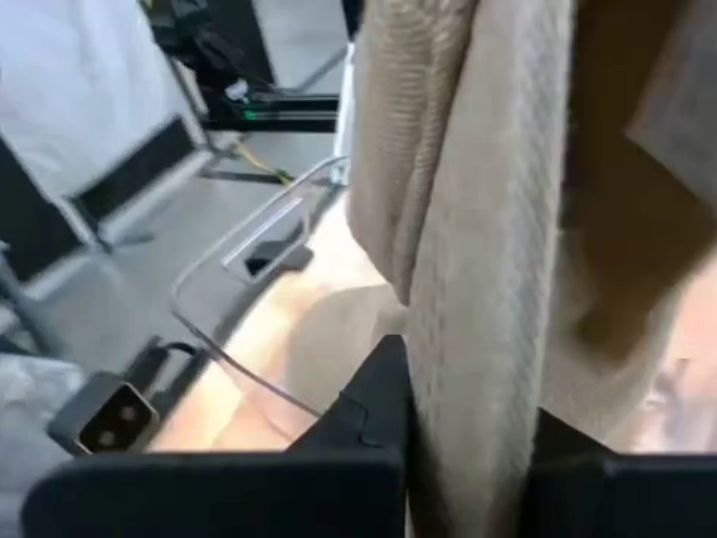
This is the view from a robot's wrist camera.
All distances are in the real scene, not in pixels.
**How far is it from pixel 239,183 over to pixel 537,350? Reply in plain English.**
About 237.7 cm apart.

**Pixel 81,124 and pixel 537,350: which is further from the camera? Reply in plain English.**
My answer is pixel 81,124.

**From where the camera stands, is pixel 239,183 or pixel 523,334 closer? Reply in plain English.**
Looks like pixel 523,334.

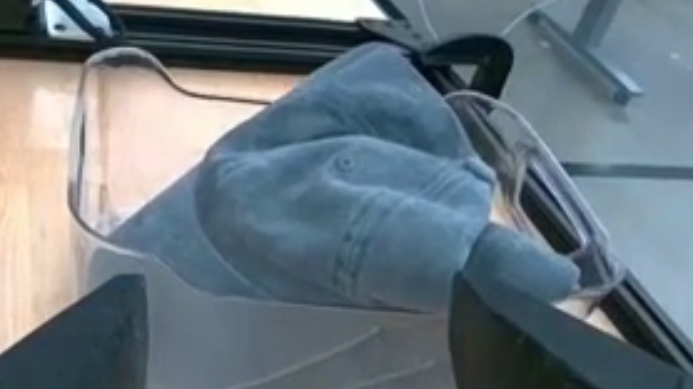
**How far is it from pixel 659,155 over to pixel 357,128? Reply in plain English.**
About 251.4 cm apart.

**Pixel 93,243 and pixel 659,155: which is further from the camera? Reply in plain English.**
My answer is pixel 659,155.

**From where the camera stands, is pixel 225,288 or pixel 631,230 closer? Reply in plain English.**
Looks like pixel 225,288.

